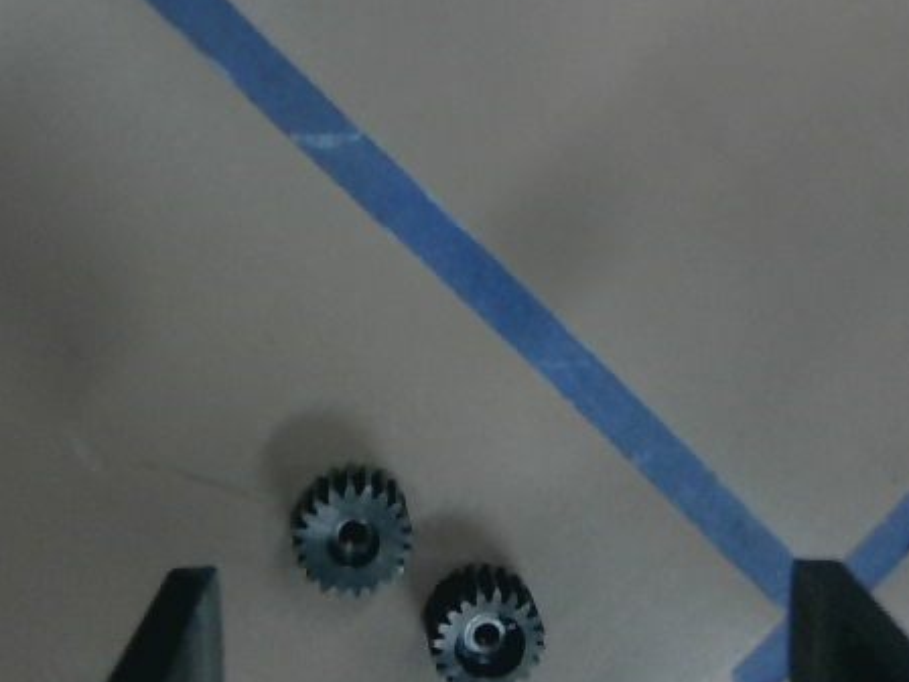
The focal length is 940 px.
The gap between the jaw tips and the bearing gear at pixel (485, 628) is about 1.0 inches.
